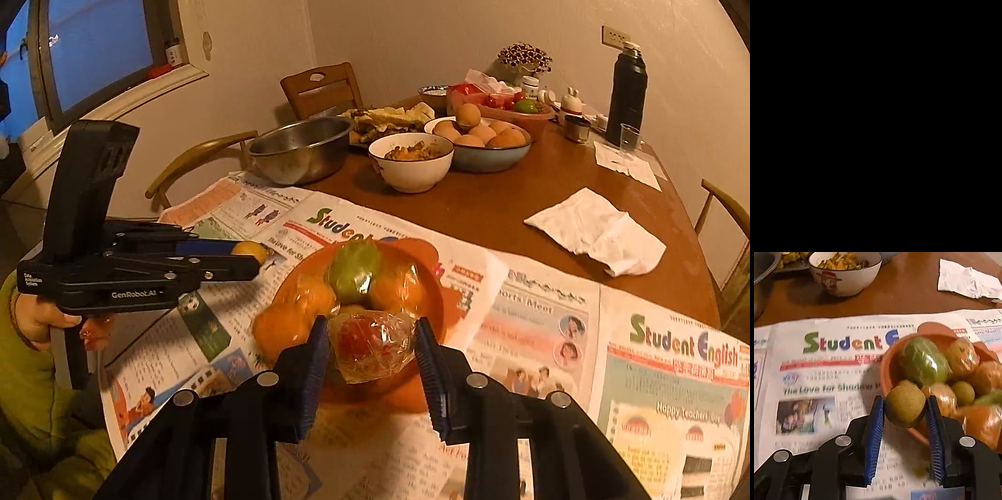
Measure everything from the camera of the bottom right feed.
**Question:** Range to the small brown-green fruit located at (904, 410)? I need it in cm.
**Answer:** 11.1 centimeters

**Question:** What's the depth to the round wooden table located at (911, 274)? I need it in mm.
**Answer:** 393 millimeters

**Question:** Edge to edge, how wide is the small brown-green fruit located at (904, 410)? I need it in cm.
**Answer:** 2.5 centimeters

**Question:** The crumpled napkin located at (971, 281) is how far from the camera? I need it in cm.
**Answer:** 41.2 centimeters

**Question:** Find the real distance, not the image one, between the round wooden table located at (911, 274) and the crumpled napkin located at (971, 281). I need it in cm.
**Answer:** 13.3 centimeters

